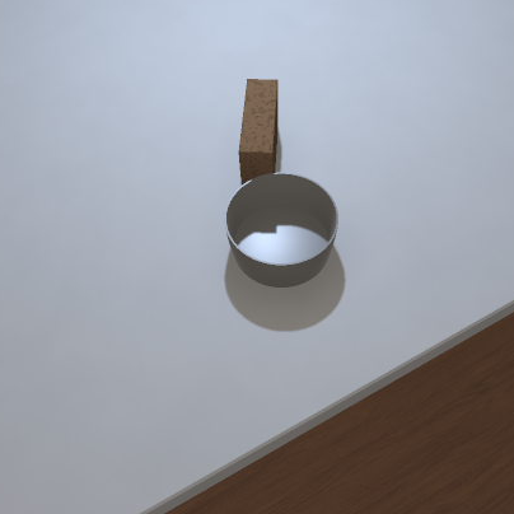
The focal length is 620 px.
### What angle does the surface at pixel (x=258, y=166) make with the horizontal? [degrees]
90°

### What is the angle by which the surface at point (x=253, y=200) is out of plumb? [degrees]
6°

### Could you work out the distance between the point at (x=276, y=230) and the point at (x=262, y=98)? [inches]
5.0 inches

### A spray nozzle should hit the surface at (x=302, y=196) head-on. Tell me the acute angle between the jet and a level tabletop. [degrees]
6°

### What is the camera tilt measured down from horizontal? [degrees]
58°

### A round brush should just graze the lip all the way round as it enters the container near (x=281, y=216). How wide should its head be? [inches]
3.8 inches

